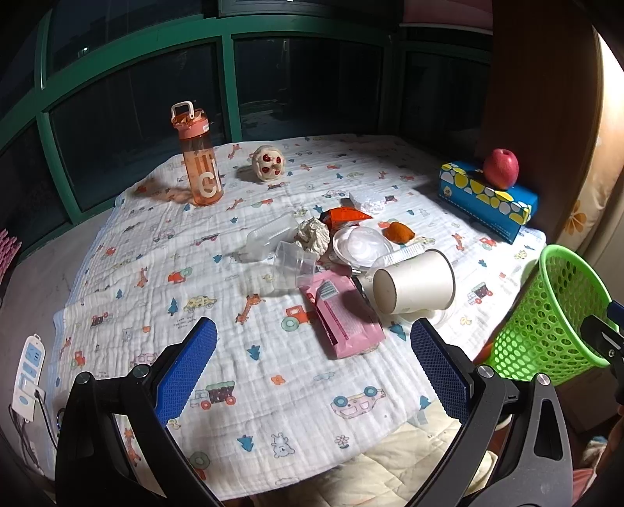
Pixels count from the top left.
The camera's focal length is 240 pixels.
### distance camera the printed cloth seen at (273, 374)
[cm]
23.3 cm

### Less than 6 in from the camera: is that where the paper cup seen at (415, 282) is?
no

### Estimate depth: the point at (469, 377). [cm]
6.0 cm

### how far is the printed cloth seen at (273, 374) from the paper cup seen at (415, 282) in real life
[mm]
181 mm

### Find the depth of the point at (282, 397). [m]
0.213 m

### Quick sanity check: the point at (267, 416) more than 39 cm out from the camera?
no

